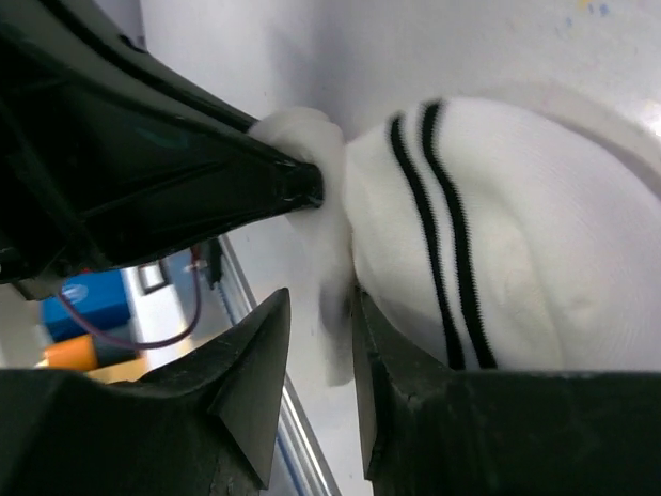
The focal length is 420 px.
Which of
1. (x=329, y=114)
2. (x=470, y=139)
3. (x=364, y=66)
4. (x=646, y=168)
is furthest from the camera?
(x=329, y=114)

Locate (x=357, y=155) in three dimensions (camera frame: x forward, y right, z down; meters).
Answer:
(0.133, 0.008, -0.029)

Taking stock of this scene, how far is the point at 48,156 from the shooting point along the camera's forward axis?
0.406ft

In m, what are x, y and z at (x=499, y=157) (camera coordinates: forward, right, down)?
(0.088, 0.036, -0.019)

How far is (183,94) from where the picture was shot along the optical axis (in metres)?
0.136

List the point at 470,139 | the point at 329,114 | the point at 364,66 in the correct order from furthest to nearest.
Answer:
the point at 329,114 > the point at 364,66 > the point at 470,139

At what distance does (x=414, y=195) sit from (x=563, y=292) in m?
0.047

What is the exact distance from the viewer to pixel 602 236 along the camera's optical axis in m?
0.075

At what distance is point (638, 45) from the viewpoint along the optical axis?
0.065 metres

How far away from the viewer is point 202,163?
0.137 metres

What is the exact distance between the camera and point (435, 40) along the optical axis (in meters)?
0.103

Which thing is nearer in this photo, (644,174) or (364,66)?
(644,174)

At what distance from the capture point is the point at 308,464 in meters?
0.274

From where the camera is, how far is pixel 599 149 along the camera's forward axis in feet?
0.243

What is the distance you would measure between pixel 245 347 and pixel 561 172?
7.3cm

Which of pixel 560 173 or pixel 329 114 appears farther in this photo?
pixel 329 114

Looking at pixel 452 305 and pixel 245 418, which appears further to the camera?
pixel 452 305

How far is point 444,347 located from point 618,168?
0.067m

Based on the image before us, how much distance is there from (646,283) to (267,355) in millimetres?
78

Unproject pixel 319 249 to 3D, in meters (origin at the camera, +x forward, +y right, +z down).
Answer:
(0.157, -0.004, 0.001)

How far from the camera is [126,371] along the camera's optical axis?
2.076 meters

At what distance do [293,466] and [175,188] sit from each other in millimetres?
233

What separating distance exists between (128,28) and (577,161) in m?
0.669
